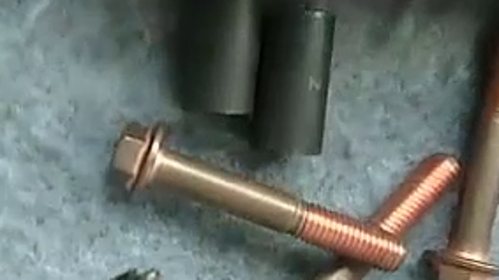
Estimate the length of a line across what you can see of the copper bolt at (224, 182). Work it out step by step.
Physical size ≈ 7.4 cm
Edge pixels: (115, 147), (392, 236)
Size in the image = √((392 - 115)² + (236 - 147)²) = 291 px
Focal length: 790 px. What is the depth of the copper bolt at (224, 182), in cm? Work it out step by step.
Distance = focal length · physical size / size in the image = 790 · 7.4 / 291 = 20.1 cm
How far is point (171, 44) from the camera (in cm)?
19.9
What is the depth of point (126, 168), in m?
0.185
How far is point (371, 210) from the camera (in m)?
0.212
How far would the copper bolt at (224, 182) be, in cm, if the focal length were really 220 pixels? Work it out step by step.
Distance = focal length · physical size / size in the image = 220 · 7.4 / 291 = 5.6 cm
